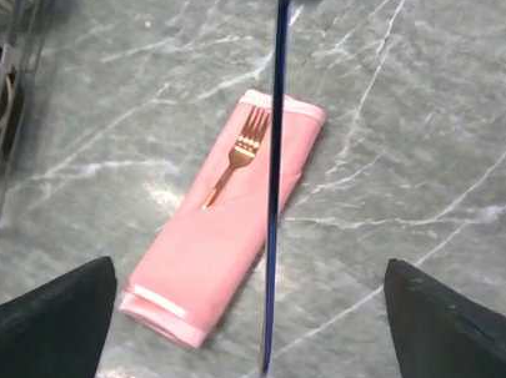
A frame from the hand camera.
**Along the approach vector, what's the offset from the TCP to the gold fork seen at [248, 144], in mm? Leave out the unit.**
268

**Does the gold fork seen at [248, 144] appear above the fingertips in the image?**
yes

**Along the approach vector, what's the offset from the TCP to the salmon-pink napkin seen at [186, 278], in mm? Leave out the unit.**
142

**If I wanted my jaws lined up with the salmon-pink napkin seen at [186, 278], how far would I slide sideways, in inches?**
left: 2.4

